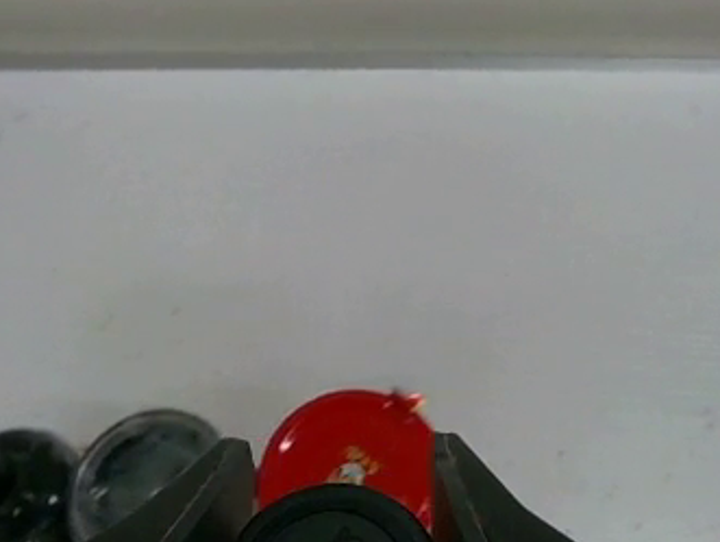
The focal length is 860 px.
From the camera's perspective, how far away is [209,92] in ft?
1.99

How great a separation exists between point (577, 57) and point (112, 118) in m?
0.32

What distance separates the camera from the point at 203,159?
57.2 cm

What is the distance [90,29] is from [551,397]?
0.44 m

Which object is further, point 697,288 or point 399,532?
point 697,288

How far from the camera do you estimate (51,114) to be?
61.8 centimetres

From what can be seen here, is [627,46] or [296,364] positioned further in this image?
[627,46]

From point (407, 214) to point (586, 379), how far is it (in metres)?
0.15

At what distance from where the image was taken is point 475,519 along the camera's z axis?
0.327 feet

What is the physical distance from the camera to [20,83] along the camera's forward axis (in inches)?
25.22

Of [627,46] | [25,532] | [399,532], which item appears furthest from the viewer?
[627,46]

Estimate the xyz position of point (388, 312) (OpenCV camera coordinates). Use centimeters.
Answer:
(1.6, 2.4, 48.5)

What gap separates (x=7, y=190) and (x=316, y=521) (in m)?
0.53

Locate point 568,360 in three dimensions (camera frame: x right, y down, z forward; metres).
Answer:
(0.111, 0.048, 0.453)

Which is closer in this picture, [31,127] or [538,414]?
[538,414]

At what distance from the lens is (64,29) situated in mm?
655

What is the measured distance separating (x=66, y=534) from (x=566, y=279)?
294 millimetres

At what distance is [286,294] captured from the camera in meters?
0.50

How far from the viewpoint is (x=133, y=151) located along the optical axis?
585 mm

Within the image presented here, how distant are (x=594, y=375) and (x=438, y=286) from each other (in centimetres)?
10.2

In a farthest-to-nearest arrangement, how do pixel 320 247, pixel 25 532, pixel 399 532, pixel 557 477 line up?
pixel 320 247
pixel 557 477
pixel 25 532
pixel 399 532

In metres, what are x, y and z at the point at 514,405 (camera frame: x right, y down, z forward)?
(0.081, 0.071, 0.442)

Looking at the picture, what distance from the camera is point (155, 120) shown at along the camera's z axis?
598mm
